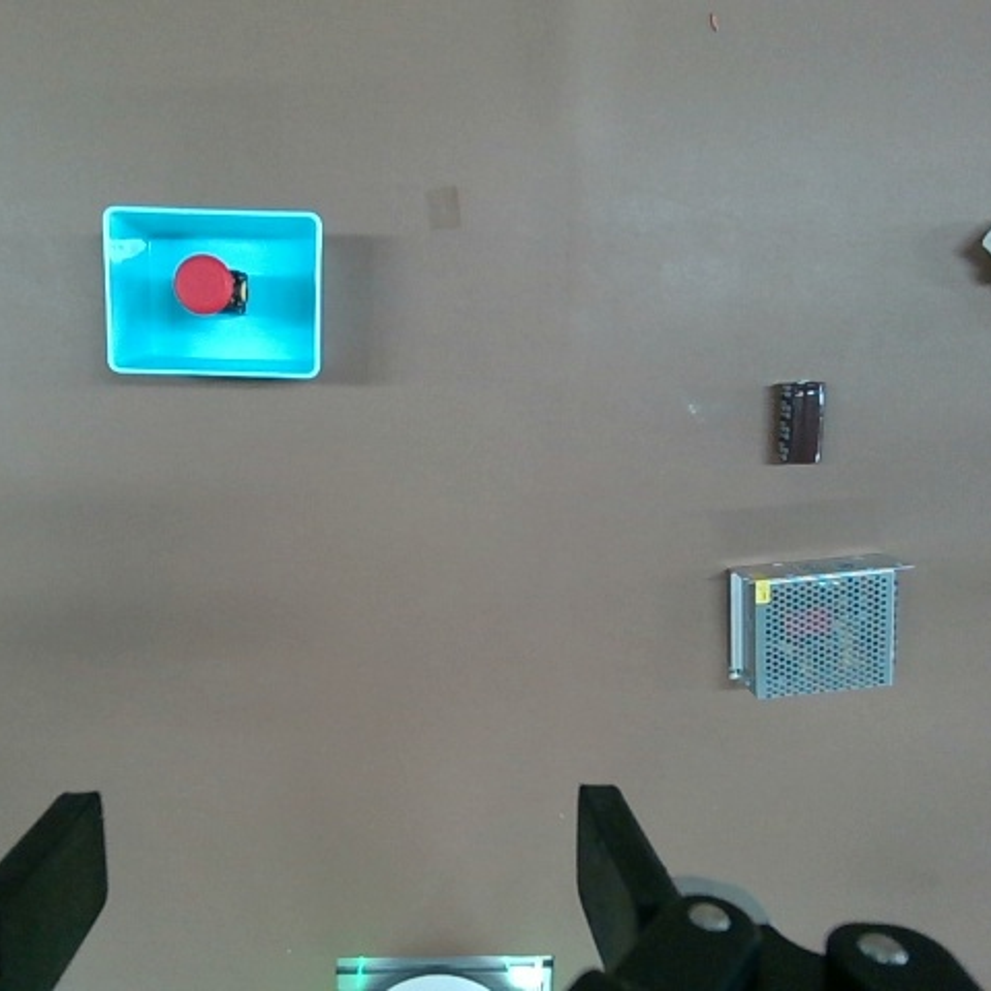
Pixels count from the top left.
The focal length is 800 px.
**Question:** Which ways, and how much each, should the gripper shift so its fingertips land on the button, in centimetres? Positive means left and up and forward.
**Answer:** [+11.5, +17.4, +37.4]

